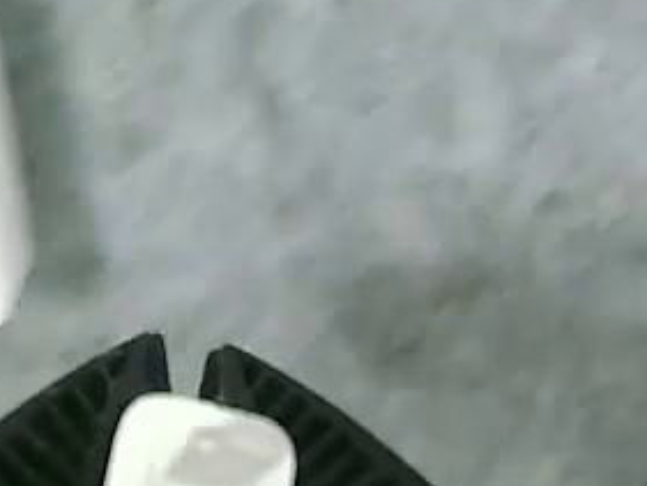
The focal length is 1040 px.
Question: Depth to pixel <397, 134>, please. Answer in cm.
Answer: 15.3

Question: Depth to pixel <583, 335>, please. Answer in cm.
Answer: 17.0

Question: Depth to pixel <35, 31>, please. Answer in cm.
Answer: 14.4

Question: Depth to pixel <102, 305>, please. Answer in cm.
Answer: 16.3

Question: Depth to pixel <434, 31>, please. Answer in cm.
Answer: 14.6

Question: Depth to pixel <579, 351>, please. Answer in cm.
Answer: 17.2

